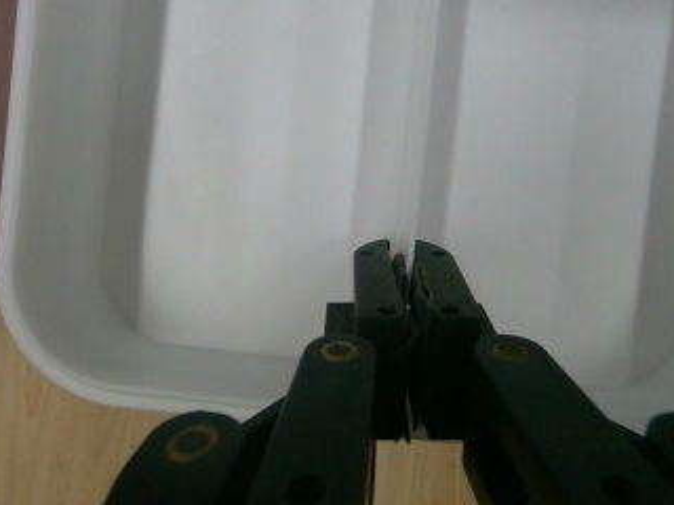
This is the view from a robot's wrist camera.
[request] Tell me the distance from the viewpoint to the surface at column 502, row 59.
[reply] ~18.0 centimeters
[request] Of the two, the surface at column 470, row 154 and the surface at column 449, row 381, which is closest to the camera?
[reply] the surface at column 449, row 381
[request] Which one is deeper in the image, the surface at column 13, row 428 or the surface at column 483, row 175?
[reply] the surface at column 13, row 428
[request] Camera distance of the surface at column 630, row 221?
[reply] ~17.6 centimeters
[request] Depth estimate for the surface at column 635, row 219, please.
[reply] ~17.6 centimeters
